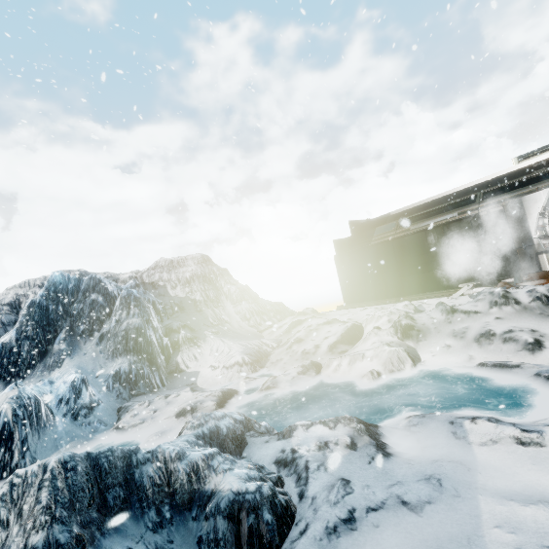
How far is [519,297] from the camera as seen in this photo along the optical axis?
769 centimetres

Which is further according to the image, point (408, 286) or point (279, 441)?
point (408, 286)

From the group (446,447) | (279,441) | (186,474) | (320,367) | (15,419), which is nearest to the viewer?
(186,474)

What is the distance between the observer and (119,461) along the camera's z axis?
3.40m

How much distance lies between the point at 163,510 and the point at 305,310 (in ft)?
40.5

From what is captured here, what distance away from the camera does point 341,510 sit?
3.14 m

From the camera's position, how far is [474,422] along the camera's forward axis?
4175 millimetres

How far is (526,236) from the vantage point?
10.2m

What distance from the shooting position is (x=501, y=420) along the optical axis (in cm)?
417

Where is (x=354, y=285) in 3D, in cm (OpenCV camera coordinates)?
(420, 59, 1618)

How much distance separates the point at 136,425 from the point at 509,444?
7.06 metres

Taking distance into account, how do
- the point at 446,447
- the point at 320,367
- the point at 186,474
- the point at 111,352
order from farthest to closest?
the point at 111,352
the point at 320,367
the point at 446,447
the point at 186,474

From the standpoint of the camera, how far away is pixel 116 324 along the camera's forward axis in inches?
482

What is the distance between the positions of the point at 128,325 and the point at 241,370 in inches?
197

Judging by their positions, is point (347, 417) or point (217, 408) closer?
point (347, 417)

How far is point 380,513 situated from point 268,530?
1.08 metres

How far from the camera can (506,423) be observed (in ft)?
13.2

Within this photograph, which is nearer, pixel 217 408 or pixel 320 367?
pixel 217 408

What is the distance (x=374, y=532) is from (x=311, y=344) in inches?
290

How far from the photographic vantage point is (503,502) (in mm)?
2890

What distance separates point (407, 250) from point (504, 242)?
3616 millimetres

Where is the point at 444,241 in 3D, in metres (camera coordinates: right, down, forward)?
(6.94, -1.32, 12.47)

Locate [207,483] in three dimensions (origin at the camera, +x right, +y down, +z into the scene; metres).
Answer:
(-0.70, 2.22, 3.44)
